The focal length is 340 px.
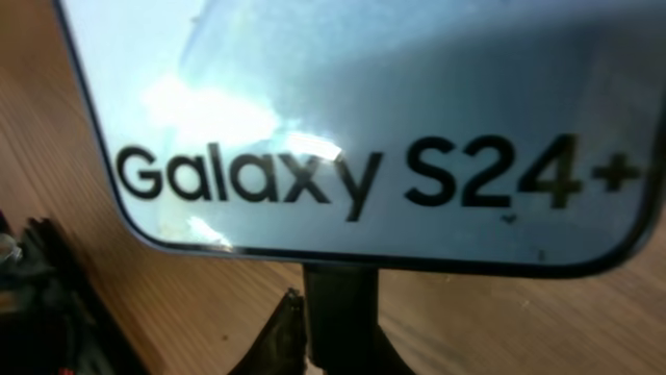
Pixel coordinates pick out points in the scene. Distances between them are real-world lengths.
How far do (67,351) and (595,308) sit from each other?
1.267 feet

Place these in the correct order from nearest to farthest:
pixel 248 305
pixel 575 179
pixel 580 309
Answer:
pixel 575 179 < pixel 580 309 < pixel 248 305

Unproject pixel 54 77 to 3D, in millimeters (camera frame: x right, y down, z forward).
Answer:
(-358, -141, 435)

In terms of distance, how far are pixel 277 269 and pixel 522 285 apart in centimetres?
16.7

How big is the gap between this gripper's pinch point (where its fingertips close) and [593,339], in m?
0.170

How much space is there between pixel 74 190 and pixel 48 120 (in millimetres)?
119

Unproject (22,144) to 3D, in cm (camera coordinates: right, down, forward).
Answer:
(-41.2, -5.6, 44.8)

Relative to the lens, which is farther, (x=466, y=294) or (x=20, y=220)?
(x=20, y=220)

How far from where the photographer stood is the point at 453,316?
207 millimetres

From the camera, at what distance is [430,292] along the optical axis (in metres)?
0.214

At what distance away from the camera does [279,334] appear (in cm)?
6.7

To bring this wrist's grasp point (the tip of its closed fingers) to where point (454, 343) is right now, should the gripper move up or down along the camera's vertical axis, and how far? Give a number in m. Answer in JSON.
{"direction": "down", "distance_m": 0.061}

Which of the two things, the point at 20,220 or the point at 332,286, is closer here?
the point at 332,286

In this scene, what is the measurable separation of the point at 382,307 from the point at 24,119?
0.533 meters

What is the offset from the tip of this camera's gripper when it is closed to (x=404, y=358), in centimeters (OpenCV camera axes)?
(4.8, 7.6, 12.1)

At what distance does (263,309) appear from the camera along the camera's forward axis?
0.861ft

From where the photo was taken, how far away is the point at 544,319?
188 mm

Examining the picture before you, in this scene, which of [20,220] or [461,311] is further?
[20,220]

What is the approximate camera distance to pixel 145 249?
12.85 inches

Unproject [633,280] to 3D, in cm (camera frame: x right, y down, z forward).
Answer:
(15.8, 4.9, 17.4)

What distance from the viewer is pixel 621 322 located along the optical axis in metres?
0.174

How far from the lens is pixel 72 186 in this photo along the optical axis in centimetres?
38.8

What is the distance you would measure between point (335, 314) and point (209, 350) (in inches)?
10.06

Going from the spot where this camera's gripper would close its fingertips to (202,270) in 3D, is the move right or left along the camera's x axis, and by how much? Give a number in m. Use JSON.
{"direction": "left", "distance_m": 0.111}

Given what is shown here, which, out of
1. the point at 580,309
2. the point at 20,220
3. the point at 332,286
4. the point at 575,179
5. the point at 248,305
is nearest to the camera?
the point at 575,179

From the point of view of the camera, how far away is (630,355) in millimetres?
171

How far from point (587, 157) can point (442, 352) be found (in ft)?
0.638
